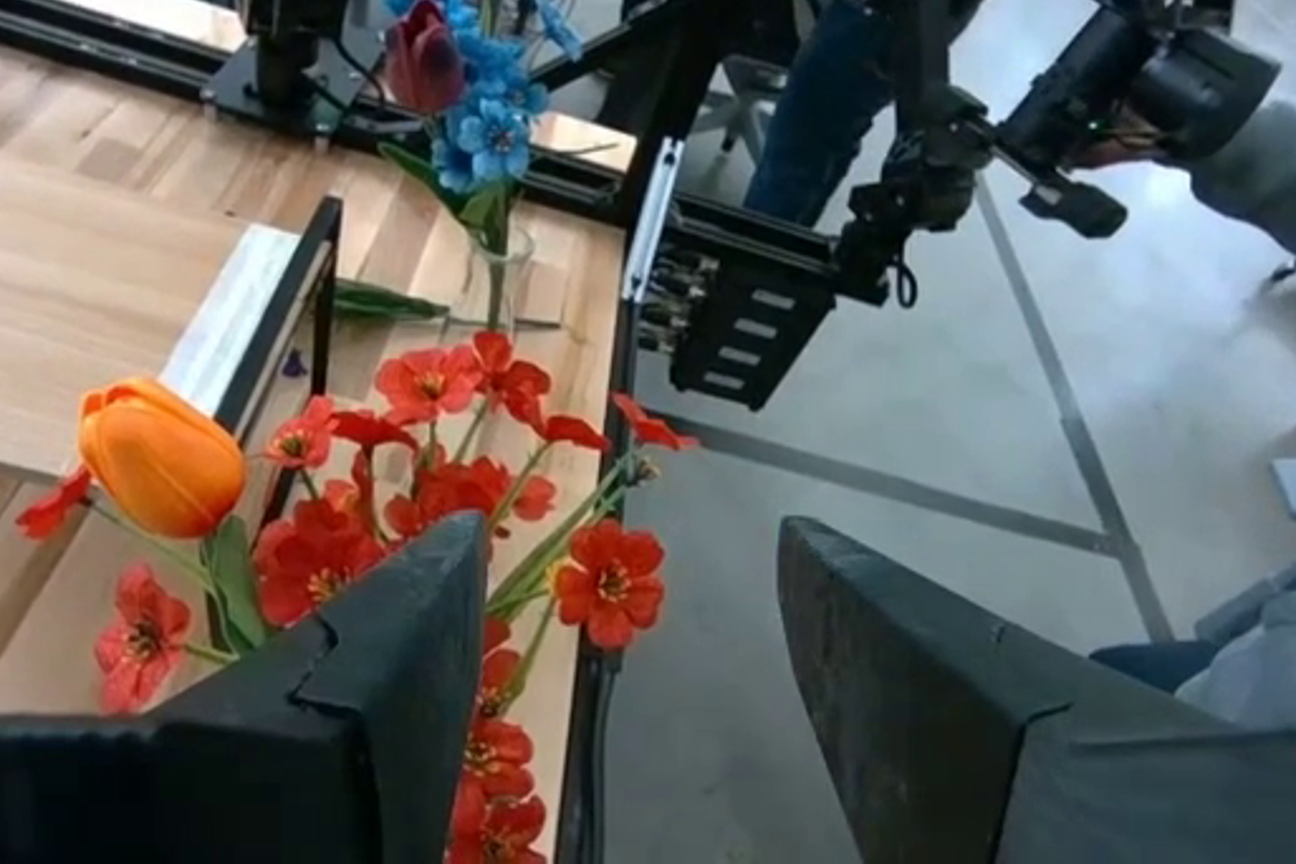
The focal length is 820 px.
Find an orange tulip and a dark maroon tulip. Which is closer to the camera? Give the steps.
Orange tulip: pixel (162, 458), depth: about 20.0 cm
Dark maroon tulip: pixel (420, 46), depth: about 37.1 cm
Comparison: 20.0 < 37.1
Closer to the camera: orange tulip
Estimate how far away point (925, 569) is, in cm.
174.4
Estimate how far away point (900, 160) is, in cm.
74.4
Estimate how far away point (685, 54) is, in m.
0.672
